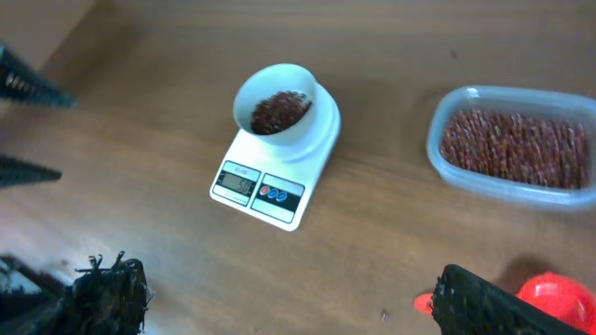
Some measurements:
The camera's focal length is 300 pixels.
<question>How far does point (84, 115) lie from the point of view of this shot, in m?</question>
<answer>0.683 m</answer>
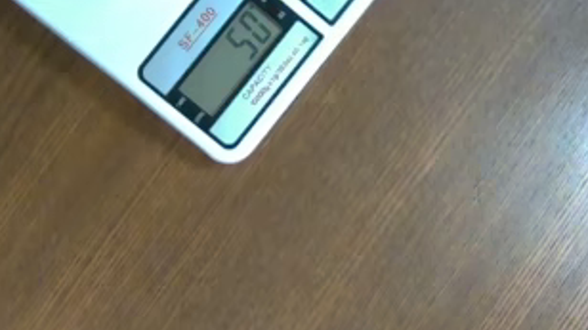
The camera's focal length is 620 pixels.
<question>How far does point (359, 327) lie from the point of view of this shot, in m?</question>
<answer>0.295 m</answer>
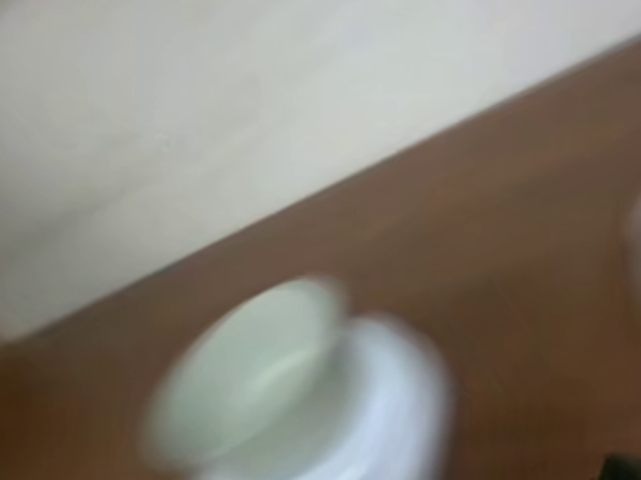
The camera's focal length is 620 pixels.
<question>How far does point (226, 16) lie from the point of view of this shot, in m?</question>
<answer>0.623 m</answer>
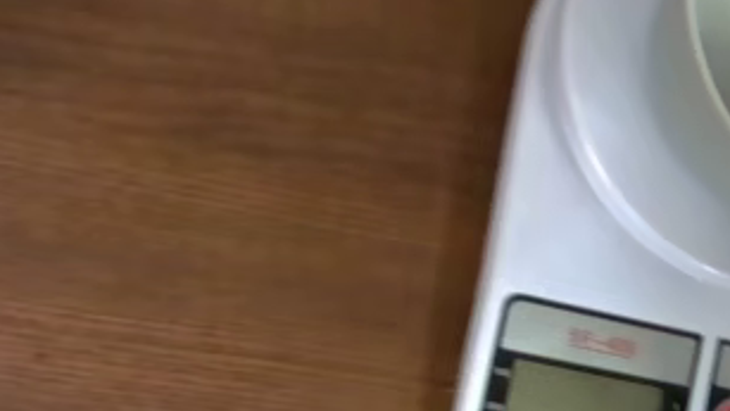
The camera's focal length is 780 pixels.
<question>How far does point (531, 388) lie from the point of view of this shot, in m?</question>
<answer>0.231 m</answer>
